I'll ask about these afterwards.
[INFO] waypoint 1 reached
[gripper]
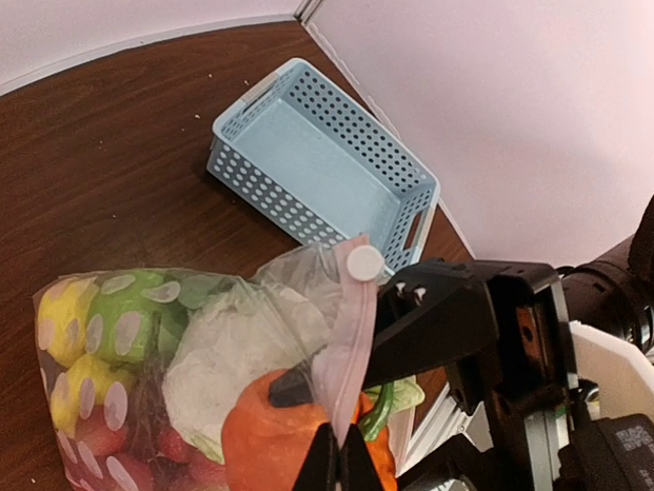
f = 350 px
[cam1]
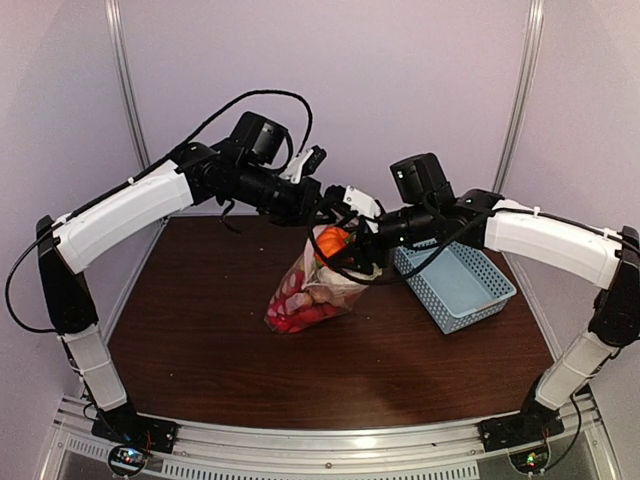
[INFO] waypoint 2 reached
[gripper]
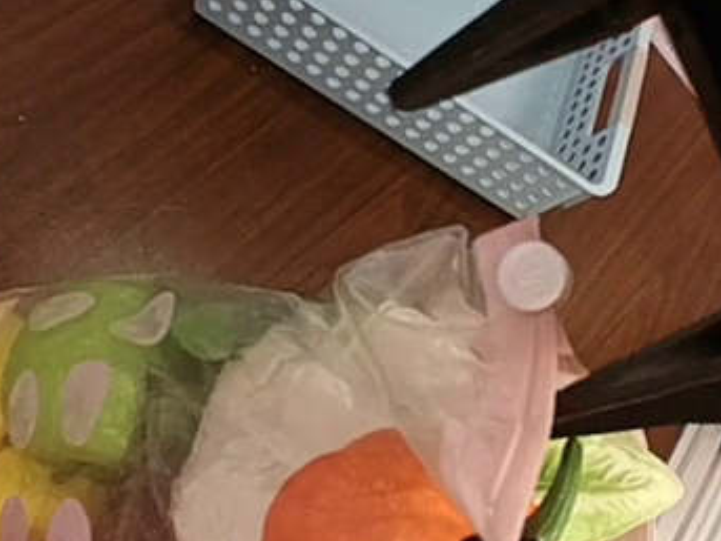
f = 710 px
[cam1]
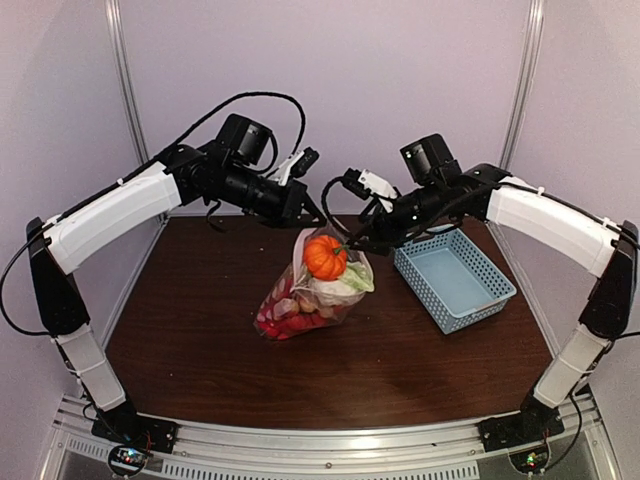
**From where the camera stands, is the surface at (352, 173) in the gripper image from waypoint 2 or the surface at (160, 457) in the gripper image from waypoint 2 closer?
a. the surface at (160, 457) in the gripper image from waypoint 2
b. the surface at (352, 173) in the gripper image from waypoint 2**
a

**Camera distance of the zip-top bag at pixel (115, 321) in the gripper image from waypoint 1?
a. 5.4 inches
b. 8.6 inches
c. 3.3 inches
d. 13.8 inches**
b

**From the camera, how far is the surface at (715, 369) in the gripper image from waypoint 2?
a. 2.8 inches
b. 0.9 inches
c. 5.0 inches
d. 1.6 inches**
c

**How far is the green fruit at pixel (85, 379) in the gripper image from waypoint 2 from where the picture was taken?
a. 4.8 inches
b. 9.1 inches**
b

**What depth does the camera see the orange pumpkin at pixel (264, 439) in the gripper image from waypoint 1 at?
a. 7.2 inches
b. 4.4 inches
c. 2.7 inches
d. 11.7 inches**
b

